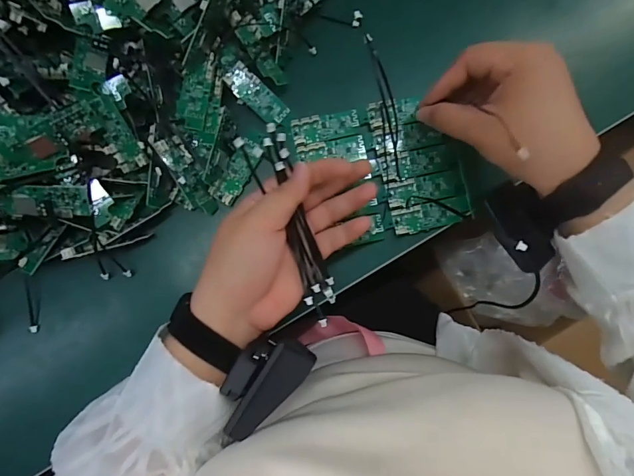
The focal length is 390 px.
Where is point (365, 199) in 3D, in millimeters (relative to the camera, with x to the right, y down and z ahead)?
(37, -30, 297)

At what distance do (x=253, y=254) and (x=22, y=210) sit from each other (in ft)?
0.620

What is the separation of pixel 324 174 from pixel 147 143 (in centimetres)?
15.2

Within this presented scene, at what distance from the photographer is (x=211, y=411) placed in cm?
25.7

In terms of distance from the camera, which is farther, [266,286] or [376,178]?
[376,178]

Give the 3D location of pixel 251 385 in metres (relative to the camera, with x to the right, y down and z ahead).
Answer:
(-0.042, 0.095, 0.248)

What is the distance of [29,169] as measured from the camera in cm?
29.3

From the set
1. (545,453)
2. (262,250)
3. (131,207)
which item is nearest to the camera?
(545,453)

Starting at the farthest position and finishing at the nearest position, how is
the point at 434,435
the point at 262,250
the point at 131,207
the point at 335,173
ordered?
the point at 131,207, the point at 335,173, the point at 262,250, the point at 434,435

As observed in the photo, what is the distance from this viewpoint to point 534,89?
0.254m

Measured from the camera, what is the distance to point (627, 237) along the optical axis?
0.244 meters

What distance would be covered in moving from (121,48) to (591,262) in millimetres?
394

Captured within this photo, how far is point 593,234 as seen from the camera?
0.252 metres

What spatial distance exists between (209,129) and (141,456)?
0.792 feet

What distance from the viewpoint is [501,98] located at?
26.4 cm

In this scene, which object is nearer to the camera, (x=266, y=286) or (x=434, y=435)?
(x=434, y=435)

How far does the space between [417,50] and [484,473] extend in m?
0.510

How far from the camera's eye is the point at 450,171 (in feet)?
1.143

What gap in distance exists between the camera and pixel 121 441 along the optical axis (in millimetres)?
251

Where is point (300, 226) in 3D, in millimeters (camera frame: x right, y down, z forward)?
(-13, -9, 297)

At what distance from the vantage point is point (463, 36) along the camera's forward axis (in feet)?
1.744

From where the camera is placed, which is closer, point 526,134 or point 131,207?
point 526,134

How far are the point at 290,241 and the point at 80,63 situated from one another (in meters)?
0.213
